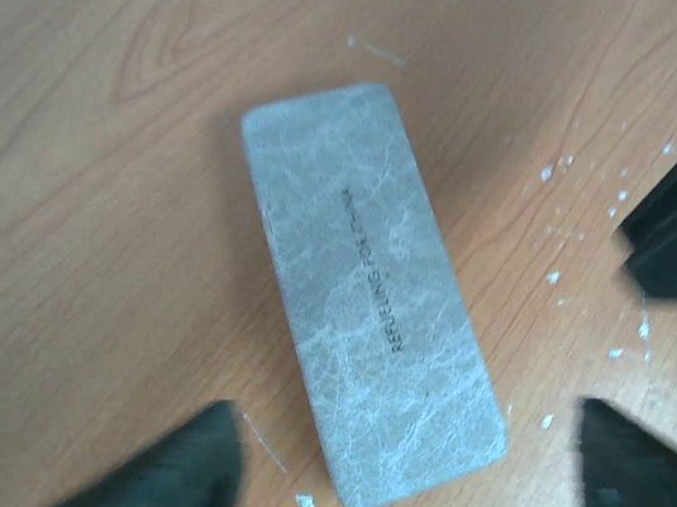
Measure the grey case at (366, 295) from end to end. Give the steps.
Actual size ≈ 15.7 cm
Endpoints: (300, 98), (430, 487)
Apparent size = √((430 - 300)² + (487 - 98)²) = 410 px
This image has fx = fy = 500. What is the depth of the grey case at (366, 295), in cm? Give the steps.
Distance = focal length · actual size / apparent size = 500 · 15.7 / 410 = 19.1 cm
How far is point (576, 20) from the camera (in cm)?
29.4
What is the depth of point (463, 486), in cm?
20.8
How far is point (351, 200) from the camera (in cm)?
19.5
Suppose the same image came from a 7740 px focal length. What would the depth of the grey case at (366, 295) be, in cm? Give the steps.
Distance = focal length · actual size / apparent size = 7740 · 15.7 / 410 = 296.4 cm
